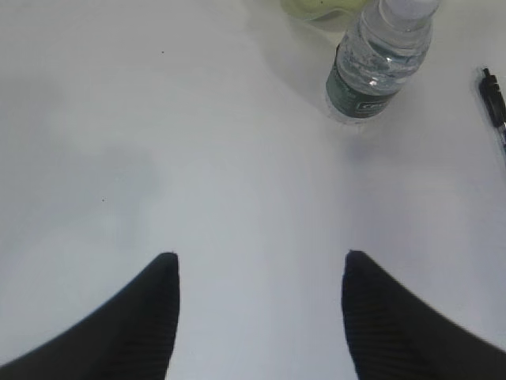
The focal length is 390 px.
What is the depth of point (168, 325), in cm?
10.5
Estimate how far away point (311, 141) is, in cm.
38.1
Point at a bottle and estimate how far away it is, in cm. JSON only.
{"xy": [379, 63], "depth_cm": 27.5}
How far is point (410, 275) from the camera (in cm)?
35.5
